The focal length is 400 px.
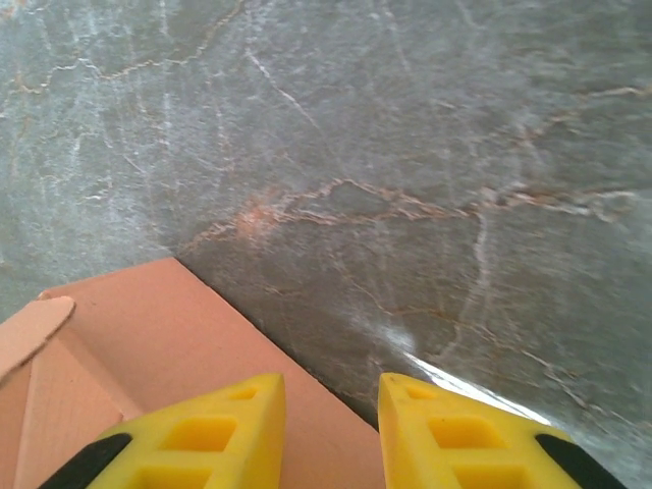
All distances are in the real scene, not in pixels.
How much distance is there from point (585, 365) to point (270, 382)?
0.068 meters

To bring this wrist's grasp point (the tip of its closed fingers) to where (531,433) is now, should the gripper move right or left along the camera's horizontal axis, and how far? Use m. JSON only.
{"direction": "right", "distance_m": 0.032}

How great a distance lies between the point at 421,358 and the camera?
0.102 m

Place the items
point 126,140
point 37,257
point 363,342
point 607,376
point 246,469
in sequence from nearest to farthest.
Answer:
1. point 246,469
2. point 607,376
3. point 363,342
4. point 126,140
5. point 37,257

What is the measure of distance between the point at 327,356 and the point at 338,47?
8.2 cm

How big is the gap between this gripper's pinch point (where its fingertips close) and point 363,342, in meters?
0.019

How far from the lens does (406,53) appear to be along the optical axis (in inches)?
3.39

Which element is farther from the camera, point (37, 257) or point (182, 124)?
point (37, 257)

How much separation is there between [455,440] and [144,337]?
8.0 cm

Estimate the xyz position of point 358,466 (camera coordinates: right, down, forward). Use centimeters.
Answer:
(0.7, 5.7, 10.1)

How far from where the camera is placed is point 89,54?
0.130m

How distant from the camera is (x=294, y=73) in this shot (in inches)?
3.89

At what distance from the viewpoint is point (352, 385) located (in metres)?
0.114

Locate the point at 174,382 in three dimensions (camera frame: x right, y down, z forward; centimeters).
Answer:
(-3.8, 3.5, 9.8)

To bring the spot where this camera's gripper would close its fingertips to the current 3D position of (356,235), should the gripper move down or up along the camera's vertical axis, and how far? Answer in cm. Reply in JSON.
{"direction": "up", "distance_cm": 3.7}

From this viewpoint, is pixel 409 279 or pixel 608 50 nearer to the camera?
pixel 608 50

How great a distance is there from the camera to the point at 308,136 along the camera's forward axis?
10.1cm

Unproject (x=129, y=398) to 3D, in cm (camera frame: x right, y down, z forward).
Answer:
(-4.6, 3.6, 9.1)

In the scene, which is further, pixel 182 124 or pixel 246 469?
pixel 182 124

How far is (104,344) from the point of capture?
9.9 centimetres

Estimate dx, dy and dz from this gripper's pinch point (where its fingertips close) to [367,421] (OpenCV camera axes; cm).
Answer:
(1.0, 1.7, 2.1)

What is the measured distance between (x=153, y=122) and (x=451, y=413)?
0.116m

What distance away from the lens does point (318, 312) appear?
113mm

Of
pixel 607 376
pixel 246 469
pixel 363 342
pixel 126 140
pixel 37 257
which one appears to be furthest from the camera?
pixel 37 257

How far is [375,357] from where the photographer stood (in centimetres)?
10.8

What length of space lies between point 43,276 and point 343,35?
16.8cm
